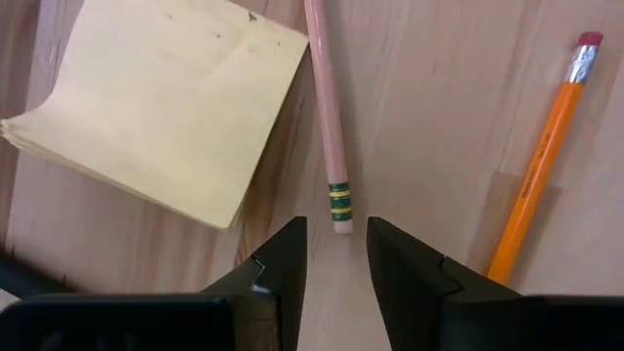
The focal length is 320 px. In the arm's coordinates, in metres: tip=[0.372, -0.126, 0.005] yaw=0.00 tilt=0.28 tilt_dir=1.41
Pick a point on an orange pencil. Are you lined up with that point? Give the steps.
Orange pencil: at (568, 97)
Where the gripper would land: (339, 225)
Error right in the image ≈ 0.090 m
Error up in the image ≈ 0.050 m
Image right, in the arm's axes = (cos(yaw), sin(yaw)) = (cos(0.00), sin(0.00)) = (1.000, 0.000)
Image up, in the arm's axes = (-sin(yaw), cos(yaw)) = (0.000, 1.000)
Move = error right * image right + error up * image up = 0.090 * (1.000, 0.000) + 0.050 * (0.000, 1.000) = (0.090, 0.050) m
Target = tip + move = (0.372, -0.126) + (0.090, 0.050) = (0.462, -0.076) m
Distance to move = sqrt(0.090^2 + 0.050^2) = 0.103 m
Lined up (within 0.02 m)? 0.103 >= 0.02, so no
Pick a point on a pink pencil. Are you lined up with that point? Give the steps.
Pink pencil: at (341, 190)
Where the gripper would land: (339, 225)
Error right in the image ≈ 0.001 m
Error up in the image ≈ 0.014 m
Image right, in the arm's axes = (cos(yaw), sin(yaw)) = (cos(0.00), sin(0.00)) = (1.000, 0.000)
Image up, in the arm's axes = (-sin(yaw), cos(yaw)) = (0.000, 1.000)
Move = error right * image right + error up * image up = 0.001 * (1.000, 0.000) + 0.014 * (0.000, 1.000) = (0.001, 0.014) m
Target = tip + move = (0.372, -0.126) + (0.001, 0.014) = (0.373, -0.112) m
Distance to move = sqrt(0.001^2 + 0.014^2) = 0.014 m
Lined up (within 0.02 m)? 0.014 < 0.02, so yes
